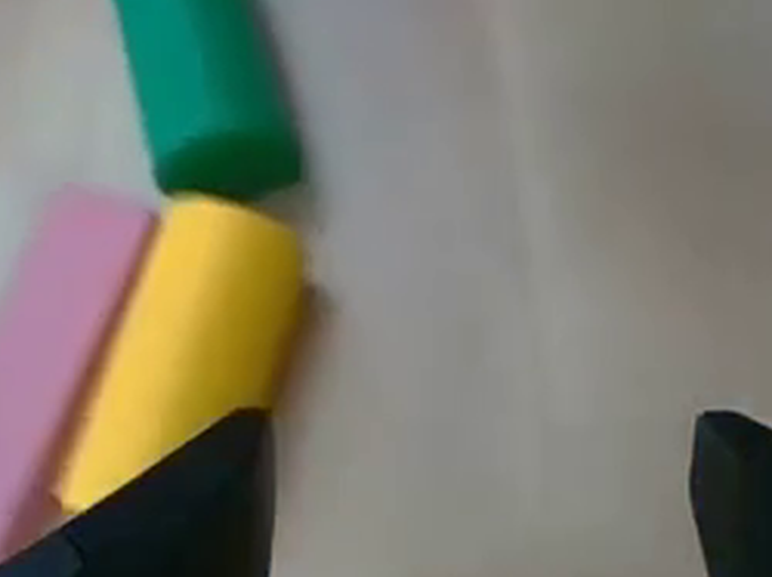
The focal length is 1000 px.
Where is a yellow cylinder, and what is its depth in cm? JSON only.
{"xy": [196, 353], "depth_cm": 17.9}
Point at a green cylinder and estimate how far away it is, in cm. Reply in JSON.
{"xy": [223, 143], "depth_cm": 19.2}
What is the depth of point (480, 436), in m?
0.189
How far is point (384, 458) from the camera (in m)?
0.191
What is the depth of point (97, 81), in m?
0.230
